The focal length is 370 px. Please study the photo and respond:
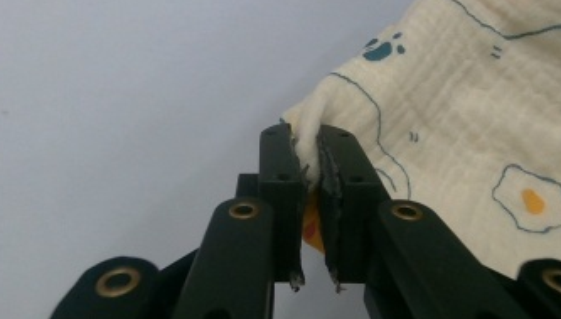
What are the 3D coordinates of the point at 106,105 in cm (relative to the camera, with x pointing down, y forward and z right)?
(-3.3, 22.3, -10.6)

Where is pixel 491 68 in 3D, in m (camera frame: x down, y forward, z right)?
(-0.046, 0.183, 0.105)

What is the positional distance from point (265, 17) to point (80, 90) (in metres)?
0.14

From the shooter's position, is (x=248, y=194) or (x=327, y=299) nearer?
(x=248, y=194)

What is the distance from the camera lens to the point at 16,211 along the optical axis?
18.3 cm

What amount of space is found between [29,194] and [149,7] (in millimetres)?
159

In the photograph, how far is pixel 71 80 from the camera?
0.765 ft

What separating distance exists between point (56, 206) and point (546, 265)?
7.97 inches

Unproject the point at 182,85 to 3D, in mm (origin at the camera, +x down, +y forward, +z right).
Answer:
(-47, 232, -62)

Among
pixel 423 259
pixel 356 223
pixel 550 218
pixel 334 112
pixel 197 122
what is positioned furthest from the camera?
pixel 197 122

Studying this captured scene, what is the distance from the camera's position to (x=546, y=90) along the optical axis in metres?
0.18

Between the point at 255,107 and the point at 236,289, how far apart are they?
176 millimetres

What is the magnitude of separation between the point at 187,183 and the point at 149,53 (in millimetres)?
106

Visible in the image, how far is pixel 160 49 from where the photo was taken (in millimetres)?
249

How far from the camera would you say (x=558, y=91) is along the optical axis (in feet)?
0.59

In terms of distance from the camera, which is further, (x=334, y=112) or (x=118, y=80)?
(x=118, y=80)

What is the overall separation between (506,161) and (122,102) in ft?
0.71

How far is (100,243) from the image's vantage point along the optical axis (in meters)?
0.18

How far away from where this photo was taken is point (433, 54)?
173 millimetres

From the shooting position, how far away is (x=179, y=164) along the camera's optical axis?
0.660 feet

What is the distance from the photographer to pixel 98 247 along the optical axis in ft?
0.57

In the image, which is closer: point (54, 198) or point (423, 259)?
point (423, 259)

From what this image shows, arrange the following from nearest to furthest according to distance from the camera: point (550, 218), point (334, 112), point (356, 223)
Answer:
1. point (356, 223)
2. point (334, 112)
3. point (550, 218)
